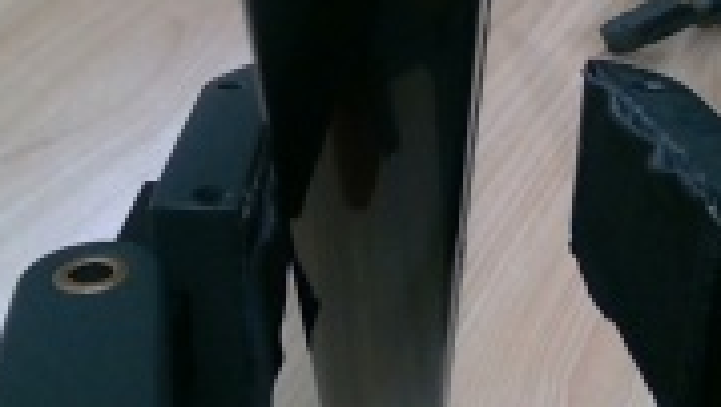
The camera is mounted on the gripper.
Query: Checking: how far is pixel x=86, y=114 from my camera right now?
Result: The depth is 0.339 meters.
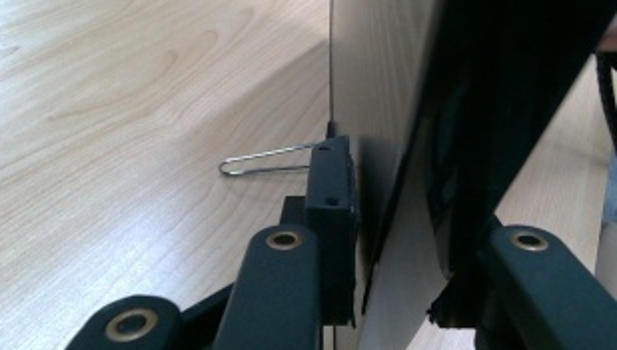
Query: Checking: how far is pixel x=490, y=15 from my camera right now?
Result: The depth is 0.042 meters.
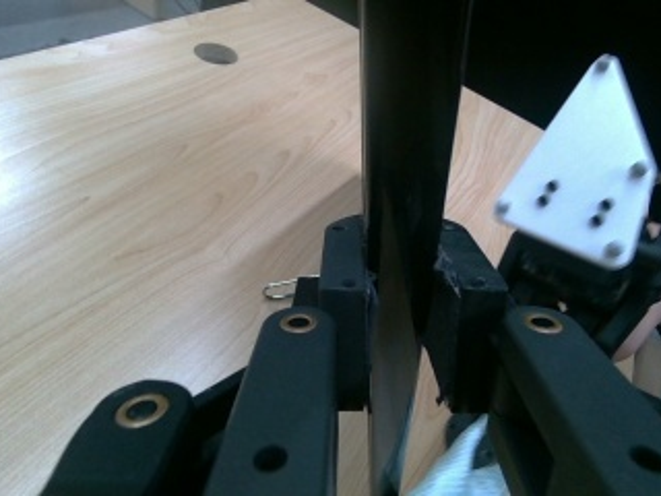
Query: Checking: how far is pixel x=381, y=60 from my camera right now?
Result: The depth is 0.067 meters.
